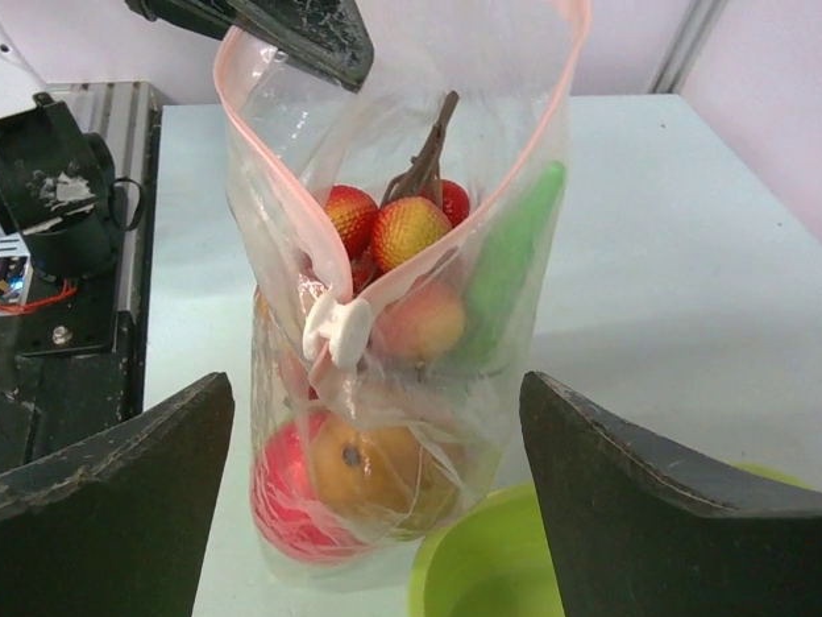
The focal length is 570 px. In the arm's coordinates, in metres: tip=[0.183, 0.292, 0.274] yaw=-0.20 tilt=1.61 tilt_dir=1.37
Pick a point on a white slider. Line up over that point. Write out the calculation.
White slider: pixel (337, 330)
Going straight down, the gripper lands at: (357, 492)
Offset right in the image ≈ -0.010 m
Offset up in the image ≈ -0.010 m (measured in the arm's xy plane; from this camera angle, the point appears above the landing spot)
Image right, in the arm's axes = (cos(yaw), sin(yaw)) = (cos(-0.20), sin(-0.20)) = (0.980, -0.199)
Image up, in the arm's axes = (-sin(yaw), cos(yaw)) = (0.199, 0.980)
Move = offset right × image right + offset up × image up = -0.010 × (0.980, -0.199) + (-0.010) × (0.199, 0.980) = (-0.012, -0.008) m
Goal = tip + move = (0.183, 0.292) + (-0.012, -0.008) = (0.171, 0.284) m
Distance to move = √((-0.012)² + (-0.008)²) = 0.014 m
Lined up before moving (within 0.02 m)? 0.014 < 0.02, so yes
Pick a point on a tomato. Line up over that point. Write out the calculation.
Tomato: pixel (278, 501)
Going straight down, the gripper lands at: (357, 492)
Offset right in the image ≈ -0.032 m
Offset up in the image ≈ 0.021 m
Image right, in the arm's axes = (cos(yaw), sin(yaw)) = (cos(-0.20), sin(-0.20)) = (0.980, -0.199)
Image up, in the arm's axes = (-sin(yaw), cos(yaw)) = (0.199, 0.980)
Move = offset right × image right + offset up × image up = -0.032 × (0.980, -0.199) + 0.021 × (0.199, 0.980) = (-0.027, 0.027) m
Goal = tip + move = (0.183, 0.292) + (-0.027, 0.027) = (0.156, 0.319) m
Distance to move = √((-0.027)² + 0.027²) = 0.038 m
Lined up before moving (within 0.02 m)? 0.038 ≥ 0.02, so no
